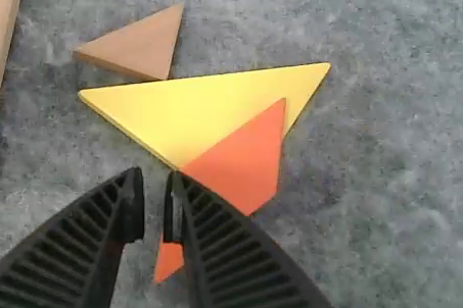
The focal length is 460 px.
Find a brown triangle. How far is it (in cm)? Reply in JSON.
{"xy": [138, 49], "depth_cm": 16.7}
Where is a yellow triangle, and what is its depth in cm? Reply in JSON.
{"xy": [193, 110], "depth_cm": 16.4}
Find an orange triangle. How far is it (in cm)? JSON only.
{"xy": [244, 162], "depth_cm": 15.4}
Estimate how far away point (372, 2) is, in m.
0.199
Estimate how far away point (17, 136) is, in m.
0.161
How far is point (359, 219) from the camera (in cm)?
16.8
